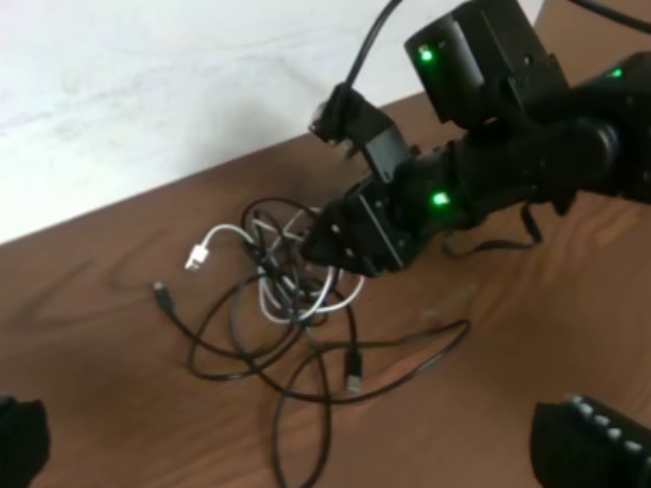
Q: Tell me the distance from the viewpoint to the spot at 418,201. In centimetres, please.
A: Its depth is about 38 cm.
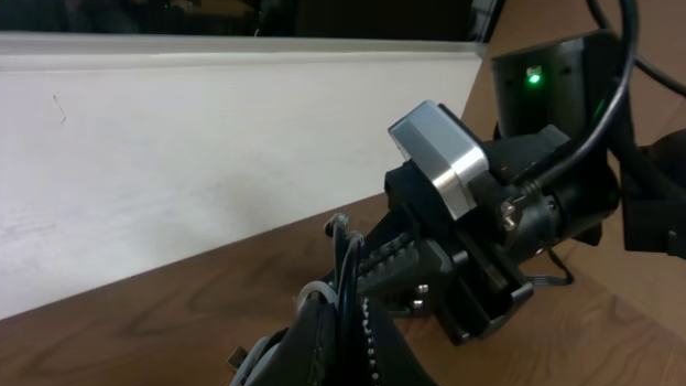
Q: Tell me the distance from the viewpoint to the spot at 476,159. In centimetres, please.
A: Its depth is about 14 cm.
